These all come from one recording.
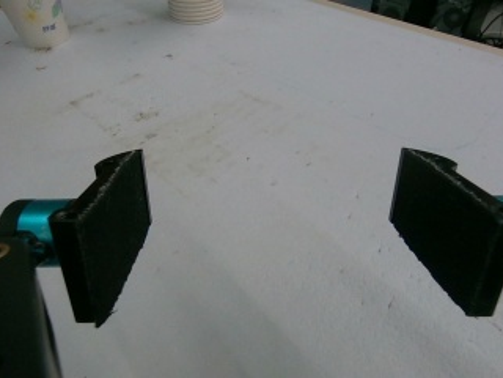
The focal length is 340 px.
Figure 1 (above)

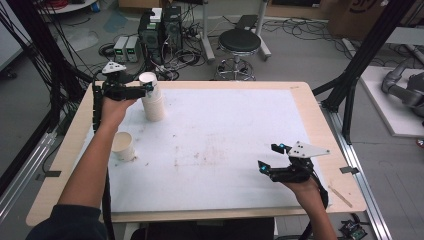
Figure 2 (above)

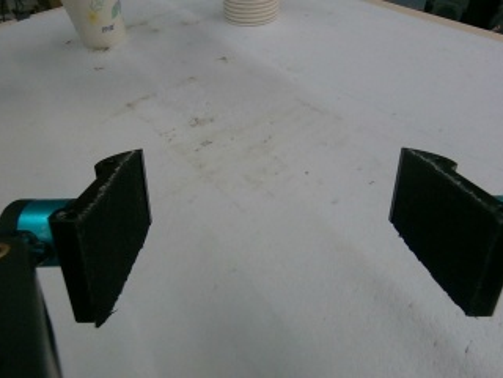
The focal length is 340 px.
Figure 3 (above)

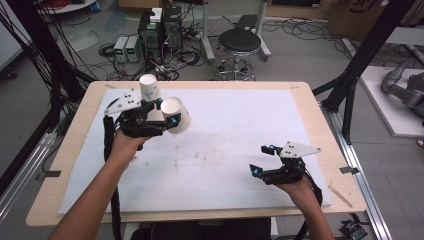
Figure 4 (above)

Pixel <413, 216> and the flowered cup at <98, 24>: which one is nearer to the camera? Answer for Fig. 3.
Pixel <413, 216>
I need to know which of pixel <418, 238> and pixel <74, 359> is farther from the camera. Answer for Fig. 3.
Pixel <74, 359>
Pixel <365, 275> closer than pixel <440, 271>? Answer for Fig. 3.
No
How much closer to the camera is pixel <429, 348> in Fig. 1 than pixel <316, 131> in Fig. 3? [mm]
115mm
